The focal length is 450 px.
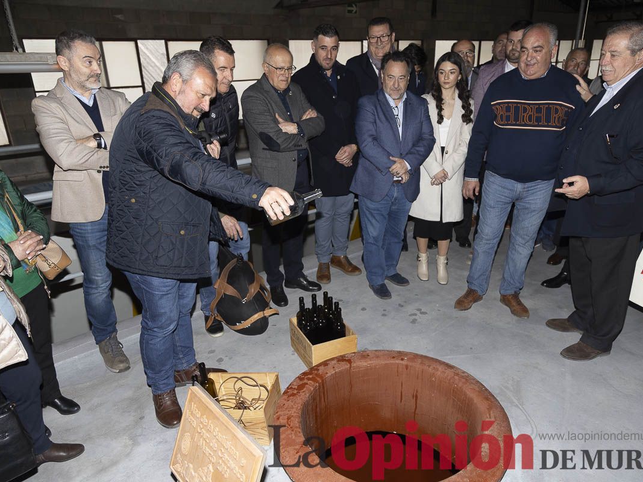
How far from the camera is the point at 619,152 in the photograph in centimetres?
241

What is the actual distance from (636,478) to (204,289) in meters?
2.60

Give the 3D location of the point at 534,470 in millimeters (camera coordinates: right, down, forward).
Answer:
(970, 1046, 2034)

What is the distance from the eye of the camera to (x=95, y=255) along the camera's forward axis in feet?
8.66

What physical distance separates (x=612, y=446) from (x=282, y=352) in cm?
184

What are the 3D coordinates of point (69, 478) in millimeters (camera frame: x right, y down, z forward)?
(-1152, 1086, 2092)

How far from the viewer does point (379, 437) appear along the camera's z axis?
245cm

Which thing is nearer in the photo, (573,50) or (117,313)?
(573,50)

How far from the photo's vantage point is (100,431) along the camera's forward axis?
2.36 m

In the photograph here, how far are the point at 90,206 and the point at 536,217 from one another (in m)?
2.83

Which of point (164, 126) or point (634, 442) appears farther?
point (634, 442)

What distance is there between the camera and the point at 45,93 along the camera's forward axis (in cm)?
737

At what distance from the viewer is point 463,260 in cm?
416

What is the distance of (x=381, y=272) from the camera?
11.8ft

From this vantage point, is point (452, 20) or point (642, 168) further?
point (452, 20)

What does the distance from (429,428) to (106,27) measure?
311 inches

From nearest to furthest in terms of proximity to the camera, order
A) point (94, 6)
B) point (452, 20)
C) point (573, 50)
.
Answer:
point (573, 50), point (94, 6), point (452, 20)

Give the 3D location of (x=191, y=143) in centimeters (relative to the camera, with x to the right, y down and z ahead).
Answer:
(-52, -39, 184)

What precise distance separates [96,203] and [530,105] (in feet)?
8.74

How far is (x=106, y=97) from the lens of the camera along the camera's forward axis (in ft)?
8.71

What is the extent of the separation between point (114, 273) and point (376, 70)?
207 inches

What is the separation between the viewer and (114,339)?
2.85 meters

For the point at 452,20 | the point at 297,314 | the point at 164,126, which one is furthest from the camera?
the point at 452,20
